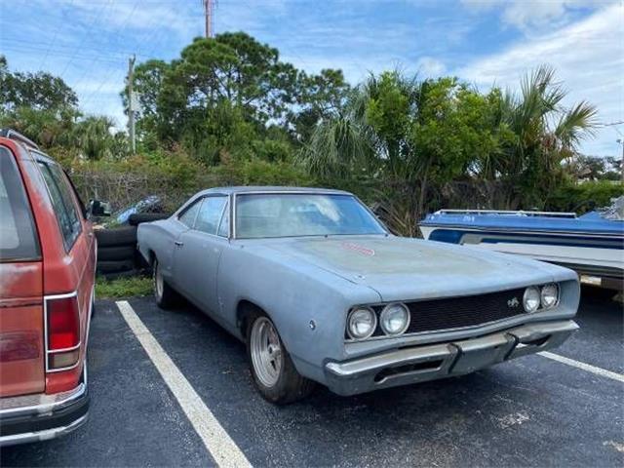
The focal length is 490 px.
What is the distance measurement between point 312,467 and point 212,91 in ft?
90.9

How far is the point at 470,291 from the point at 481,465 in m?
0.93

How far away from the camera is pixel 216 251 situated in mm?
3887

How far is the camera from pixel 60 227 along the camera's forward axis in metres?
2.46

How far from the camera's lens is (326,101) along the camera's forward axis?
3241cm

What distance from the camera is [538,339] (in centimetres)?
317

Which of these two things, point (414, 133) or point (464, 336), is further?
point (414, 133)

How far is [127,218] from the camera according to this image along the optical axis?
27.0 ft

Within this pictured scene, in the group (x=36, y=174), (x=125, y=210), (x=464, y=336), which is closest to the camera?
(x=36, y=174)

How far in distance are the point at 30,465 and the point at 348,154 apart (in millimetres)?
8746

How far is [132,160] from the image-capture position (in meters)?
9.30

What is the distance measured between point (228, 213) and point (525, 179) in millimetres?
8961

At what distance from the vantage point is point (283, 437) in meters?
2.90

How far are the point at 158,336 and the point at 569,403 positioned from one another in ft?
11.7

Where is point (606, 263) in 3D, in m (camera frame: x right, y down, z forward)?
(3.18, 0.32, 5.29)

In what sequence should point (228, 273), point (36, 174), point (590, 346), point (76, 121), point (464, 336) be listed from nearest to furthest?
1. point (36, 174)
2. point (464, 336)
3. point (228, 273)
4. point (590, 346)
5. point (76, 121)

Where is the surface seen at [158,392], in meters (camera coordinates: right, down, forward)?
(-1.10, 1.14, 3.53)

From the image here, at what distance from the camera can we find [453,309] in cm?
285

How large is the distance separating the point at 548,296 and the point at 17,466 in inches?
131

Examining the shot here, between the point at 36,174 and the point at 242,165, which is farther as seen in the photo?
the point at 242,165

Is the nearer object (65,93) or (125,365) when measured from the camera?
(125,365)

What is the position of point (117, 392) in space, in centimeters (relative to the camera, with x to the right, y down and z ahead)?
(-139, 113, 352)

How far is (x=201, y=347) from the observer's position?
4.46 metres
